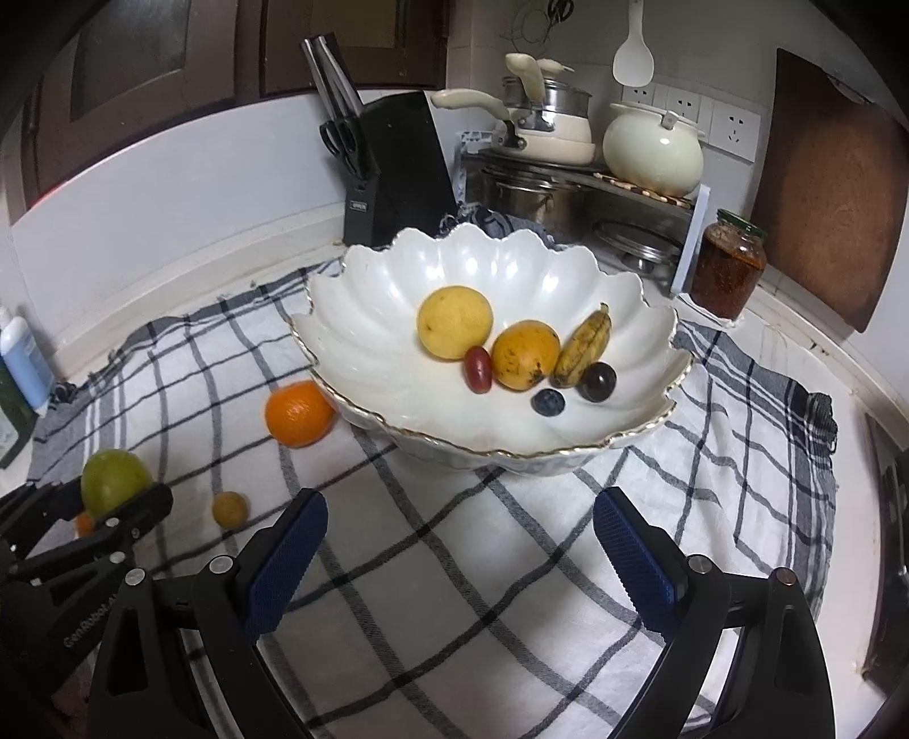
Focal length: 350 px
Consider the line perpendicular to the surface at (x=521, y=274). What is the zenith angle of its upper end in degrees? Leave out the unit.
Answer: 47
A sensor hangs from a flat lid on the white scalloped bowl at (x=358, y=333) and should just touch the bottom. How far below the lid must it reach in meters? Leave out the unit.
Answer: 0.06
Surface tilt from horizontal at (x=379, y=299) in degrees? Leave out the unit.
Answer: 50
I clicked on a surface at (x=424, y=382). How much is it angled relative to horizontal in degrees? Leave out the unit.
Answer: 1
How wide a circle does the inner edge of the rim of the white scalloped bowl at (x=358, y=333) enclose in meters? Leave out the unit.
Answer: 0.28
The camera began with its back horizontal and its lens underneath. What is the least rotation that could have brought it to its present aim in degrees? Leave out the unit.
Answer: 49
